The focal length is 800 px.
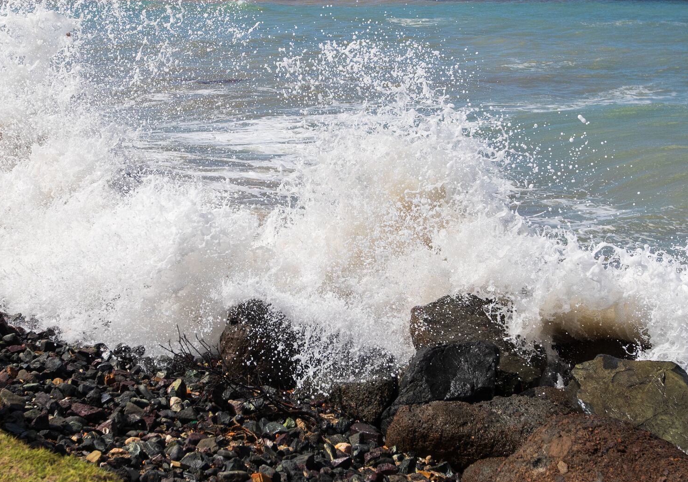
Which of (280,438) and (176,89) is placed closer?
(280,438)

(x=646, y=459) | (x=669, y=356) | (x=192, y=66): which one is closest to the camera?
(x=646, y=459)

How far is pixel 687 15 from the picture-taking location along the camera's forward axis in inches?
1799

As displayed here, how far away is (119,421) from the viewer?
4.62 metres

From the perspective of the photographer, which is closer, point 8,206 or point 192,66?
point 8,206

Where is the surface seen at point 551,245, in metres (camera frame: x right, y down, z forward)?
(1.68, 0.03, 6.51)

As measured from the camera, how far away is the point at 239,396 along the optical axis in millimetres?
5232

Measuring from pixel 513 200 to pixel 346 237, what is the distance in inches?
138

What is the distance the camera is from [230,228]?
6663 millimetres

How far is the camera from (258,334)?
5.62 metres

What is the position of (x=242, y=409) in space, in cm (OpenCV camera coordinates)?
(-65, 107, 507)

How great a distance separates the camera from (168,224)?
6.47 meters

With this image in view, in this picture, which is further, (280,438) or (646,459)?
(280,438)

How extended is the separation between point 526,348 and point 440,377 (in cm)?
92

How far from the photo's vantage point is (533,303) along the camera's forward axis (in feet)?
19.4

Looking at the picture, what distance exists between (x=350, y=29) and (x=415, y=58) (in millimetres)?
10667

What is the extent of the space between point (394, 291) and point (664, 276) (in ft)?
6.83

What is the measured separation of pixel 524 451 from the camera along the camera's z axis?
3.71m

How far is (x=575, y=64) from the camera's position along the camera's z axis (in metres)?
22.3

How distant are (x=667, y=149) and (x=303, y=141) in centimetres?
548

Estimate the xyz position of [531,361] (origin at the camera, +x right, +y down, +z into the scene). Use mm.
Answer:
(1279, 827, 5539)

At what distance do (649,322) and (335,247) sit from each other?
8.18ft

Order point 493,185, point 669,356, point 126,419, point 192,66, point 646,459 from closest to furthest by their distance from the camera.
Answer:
point 646,459 → point 126,419 → point 669,356 → point 493,185 → point 192,66
